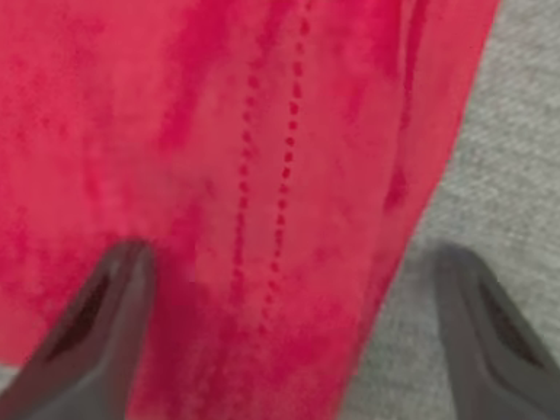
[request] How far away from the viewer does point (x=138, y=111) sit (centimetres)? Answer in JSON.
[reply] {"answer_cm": 9.5}
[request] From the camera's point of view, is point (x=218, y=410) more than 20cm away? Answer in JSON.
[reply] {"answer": false}
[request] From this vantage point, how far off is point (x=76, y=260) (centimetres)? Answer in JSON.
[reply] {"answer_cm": 10.2}
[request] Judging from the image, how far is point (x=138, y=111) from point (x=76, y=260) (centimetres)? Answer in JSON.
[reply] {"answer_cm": 2.4}
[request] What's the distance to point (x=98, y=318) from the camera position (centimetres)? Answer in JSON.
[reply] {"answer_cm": 8.7}
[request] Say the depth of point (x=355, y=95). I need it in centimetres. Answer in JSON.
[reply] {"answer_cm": 8.8}
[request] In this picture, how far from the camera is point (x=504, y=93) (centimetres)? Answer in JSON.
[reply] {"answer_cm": 8.7}
